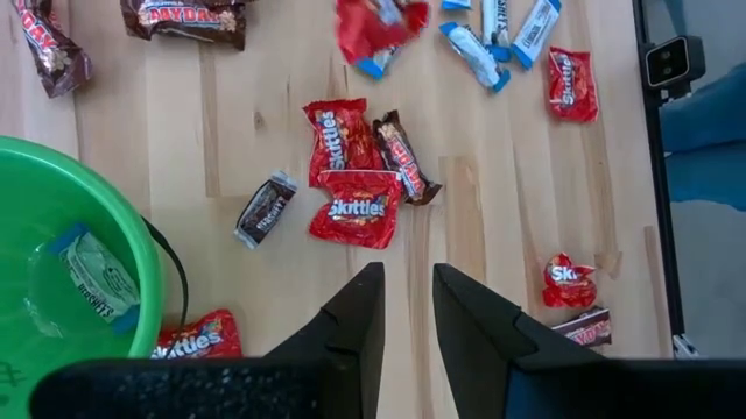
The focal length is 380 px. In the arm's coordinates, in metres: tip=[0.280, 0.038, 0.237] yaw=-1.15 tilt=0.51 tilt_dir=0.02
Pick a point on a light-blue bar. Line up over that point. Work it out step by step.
Light-blue bar: at (99, 276)
Where the gripper would land: (332, 263)
Error right in the image ≈ -0.179 m
Error up in the image ≈ -0.008 m
Image right, in the arm's axes = (cos(yaw), sin(yaw)) = (cos(-1.15), sin(-1.15)) = (0.408, -0.913)
Image up, in the arm's axes = (-sin(yaw), cos(yaw)) = (0.913, 0.408)
Move = error right × image right + error up × image up = -0.179 × (0.408, -0.913) + (-0.008) × (0.913, 0.408) = (-0.080, 0.160) m
Goal = tip + move = (0.280, 0.038) + (-0.080, 0.160) = (0.200, 0.198) m
Distance to move = √((-0.080)² + 0.160²) = 0.179 m
Lined up before the move (within 0.02 m)? 0.179 ≥ 0.02, so no
